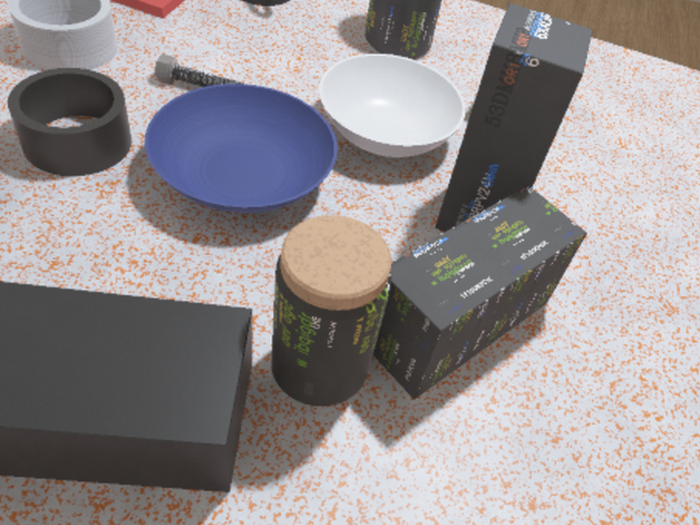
Q1. Give the 3D distance separating the point at (424, 132) and the point at (212, 295).
A1. 11.8 inches.

Q2. Tell me the distance between the camera and the point at (659, 505).
A2. 18.4 inches.

Q3. Estimate how far the point at (479, 334) lies from the point at (187, 343) in the physical scene.
A3. 8.4 inches.

Q4. Is the camera more than 60 inches away from the point at (50, 40)? Return a boolean.
A4. False

